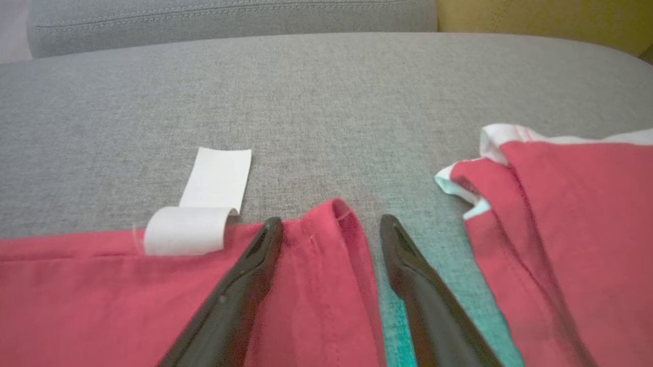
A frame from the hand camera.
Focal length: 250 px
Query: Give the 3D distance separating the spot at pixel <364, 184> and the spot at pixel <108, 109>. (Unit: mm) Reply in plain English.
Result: The Euclidean distance from the spot at pixel <364, 184> to the spot at pixel <108, 109> measures 150 mm.
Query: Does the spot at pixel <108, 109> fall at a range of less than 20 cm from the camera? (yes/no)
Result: Yes.
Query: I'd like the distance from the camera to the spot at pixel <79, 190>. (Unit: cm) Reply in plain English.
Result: Along the camera's viewing axis, the spot at pixel <79, 190> is 10.9 cm out.
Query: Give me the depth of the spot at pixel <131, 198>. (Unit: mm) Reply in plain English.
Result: Relative to the camera, the spot at pixel <131, 198> sits at a depth of 107 mm.
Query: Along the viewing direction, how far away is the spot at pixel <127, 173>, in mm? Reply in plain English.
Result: In this image, the depth of the spot at pixel <127, 173> is roughly 114 mm.
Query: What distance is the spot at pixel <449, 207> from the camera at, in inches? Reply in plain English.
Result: The z-distance from the camera to the spot at pixel <449, 207> is 4.3 in.
